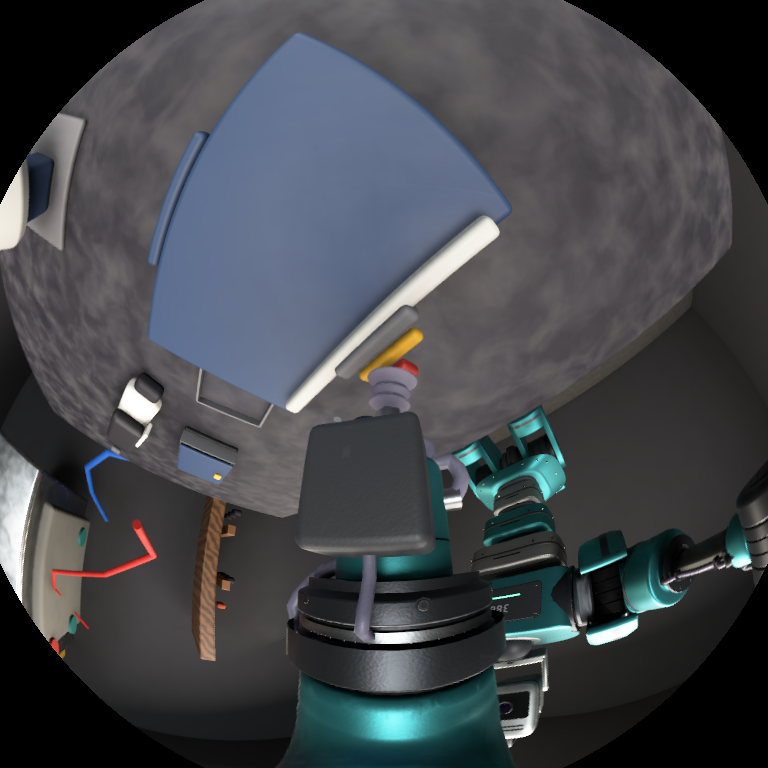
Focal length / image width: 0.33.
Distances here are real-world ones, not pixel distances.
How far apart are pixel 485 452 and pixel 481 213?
0.647 meters

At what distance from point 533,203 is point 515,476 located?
1.946 feet

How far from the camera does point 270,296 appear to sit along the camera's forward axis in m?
0.102

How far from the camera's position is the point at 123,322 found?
0.507 ft

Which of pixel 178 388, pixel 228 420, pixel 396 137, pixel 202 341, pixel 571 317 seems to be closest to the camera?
pixel 396 137

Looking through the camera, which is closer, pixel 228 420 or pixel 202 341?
pixel 202 341

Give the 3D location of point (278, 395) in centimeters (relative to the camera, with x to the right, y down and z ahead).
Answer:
(-6.7, 0.7, 15.3)

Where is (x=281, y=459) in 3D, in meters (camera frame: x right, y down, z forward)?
(-0.158, 0.116, 0.360)

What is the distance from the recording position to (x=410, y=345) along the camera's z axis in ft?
0.374

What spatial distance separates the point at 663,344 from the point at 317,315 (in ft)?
7.621

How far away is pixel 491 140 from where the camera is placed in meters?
0.090

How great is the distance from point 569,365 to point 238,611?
6.596 feet

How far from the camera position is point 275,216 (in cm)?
7.6

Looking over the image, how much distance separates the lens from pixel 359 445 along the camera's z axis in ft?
0.205

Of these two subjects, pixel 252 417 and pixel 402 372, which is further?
pixel 252 417

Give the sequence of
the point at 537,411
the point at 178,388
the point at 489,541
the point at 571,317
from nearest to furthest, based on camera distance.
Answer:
the point at 571,317
the point at 178,388
the point at 489,541
the point at 537,411

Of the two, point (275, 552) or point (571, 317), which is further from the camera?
point (275, 552)

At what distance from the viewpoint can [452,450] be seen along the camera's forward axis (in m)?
0.359

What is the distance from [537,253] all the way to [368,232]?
0.137 meters

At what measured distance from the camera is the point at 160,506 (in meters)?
1.036

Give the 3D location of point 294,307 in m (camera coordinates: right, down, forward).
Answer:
(-0.041, -0.035, 0.108)

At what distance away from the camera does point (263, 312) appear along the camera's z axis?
108 millimetres

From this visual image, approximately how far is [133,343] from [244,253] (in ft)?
0.742
